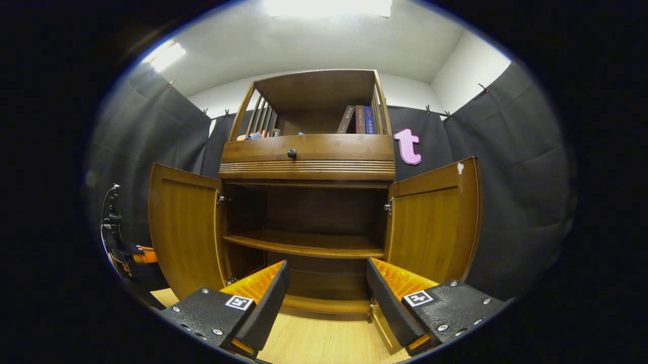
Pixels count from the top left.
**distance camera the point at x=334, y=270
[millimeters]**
~774 millimeters

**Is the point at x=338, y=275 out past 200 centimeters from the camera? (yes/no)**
no

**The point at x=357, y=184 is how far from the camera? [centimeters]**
~41.2 centimeters

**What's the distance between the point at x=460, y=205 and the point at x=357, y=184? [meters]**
~0.282 meters

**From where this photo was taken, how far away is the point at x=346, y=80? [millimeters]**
~605 millimeters

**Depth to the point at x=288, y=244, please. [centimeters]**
~49.4 centimeters

